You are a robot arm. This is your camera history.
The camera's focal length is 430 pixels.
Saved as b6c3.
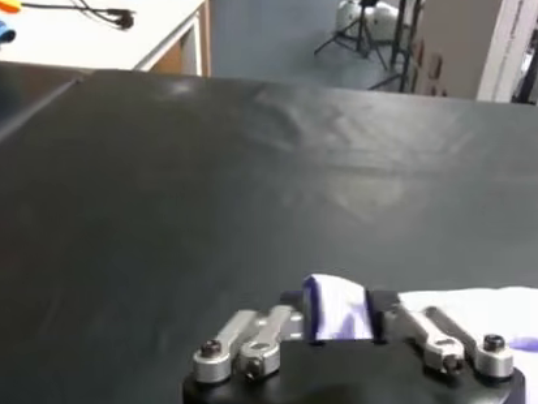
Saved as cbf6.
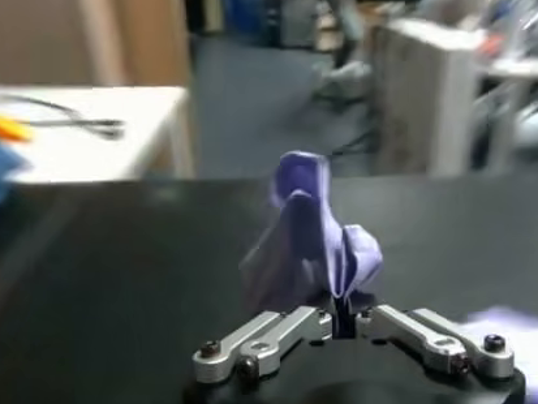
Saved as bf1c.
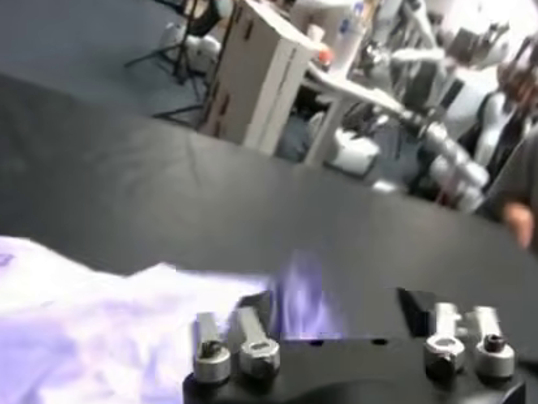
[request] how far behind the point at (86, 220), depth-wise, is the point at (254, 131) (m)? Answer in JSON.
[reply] {"estimate_m": 0.995}
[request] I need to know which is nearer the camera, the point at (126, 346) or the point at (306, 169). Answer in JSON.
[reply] {"estimate": "point at (126, 346)"}
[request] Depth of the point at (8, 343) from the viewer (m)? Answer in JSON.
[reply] {"estimate_m": 0.244}
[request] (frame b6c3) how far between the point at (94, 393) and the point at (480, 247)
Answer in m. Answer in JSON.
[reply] {"estimate_m": 0.258}
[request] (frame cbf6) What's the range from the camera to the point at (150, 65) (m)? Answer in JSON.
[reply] {"estimate_m": 2.143}
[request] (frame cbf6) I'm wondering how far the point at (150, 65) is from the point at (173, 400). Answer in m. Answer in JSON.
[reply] {"estimate_m": 2.040}
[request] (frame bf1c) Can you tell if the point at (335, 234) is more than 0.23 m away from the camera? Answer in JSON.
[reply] {"estimate": true}
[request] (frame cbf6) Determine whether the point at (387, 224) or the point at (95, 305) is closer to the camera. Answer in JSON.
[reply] {"estimate": "point at (95, 305)"}
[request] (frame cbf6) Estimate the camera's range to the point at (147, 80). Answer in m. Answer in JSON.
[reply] {"estimate_m": 2.202}
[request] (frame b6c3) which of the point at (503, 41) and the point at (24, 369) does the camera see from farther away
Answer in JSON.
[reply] {"estimate": "point at (503, 41)"}
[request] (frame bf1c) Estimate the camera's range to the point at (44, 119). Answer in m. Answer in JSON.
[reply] {"estimate_m": 0.498}
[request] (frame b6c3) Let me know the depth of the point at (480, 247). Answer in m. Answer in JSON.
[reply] {"estimate_m": 0.298}
